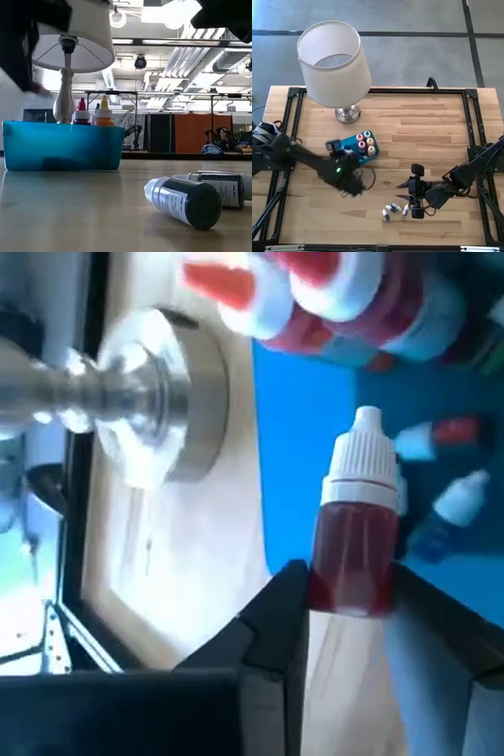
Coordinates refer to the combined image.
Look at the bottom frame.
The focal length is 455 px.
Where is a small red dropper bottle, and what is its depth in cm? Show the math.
Pixel: (356, 525)
Endpoints: (321, 506), (399, 516)
Span in the image = sqrt((399 - 321)^2 + (516 - 506)^2) = 79 px
Actual span: about 1.7 cm
Depth = focal length * actual span / span in the image = 455 * 1.7 / 79 = 9.8 cm
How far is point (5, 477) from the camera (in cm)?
271.6
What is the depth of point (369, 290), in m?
0.143
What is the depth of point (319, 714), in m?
0.289
